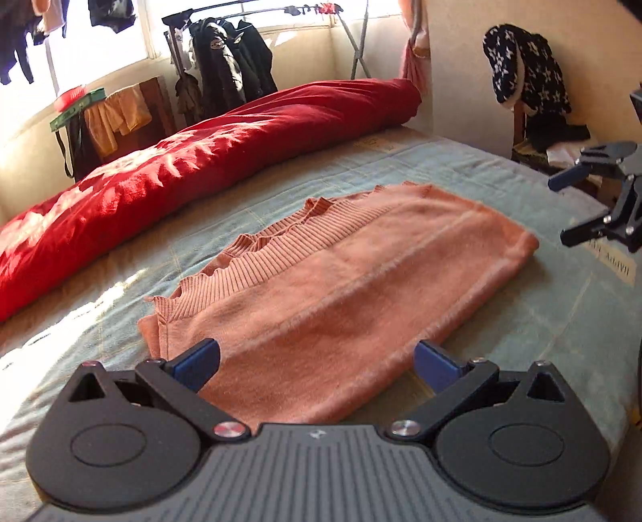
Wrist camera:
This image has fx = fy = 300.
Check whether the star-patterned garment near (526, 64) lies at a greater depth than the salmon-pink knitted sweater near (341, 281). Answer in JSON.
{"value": true}

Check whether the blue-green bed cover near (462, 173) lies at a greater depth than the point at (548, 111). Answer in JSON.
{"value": false}

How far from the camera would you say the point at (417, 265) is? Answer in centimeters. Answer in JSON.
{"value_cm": 31.0}

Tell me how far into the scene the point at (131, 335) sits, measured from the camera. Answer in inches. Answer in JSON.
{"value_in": 13.5}

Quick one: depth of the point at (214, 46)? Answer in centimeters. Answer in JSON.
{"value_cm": 106.1}

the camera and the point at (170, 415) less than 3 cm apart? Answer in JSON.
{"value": false}

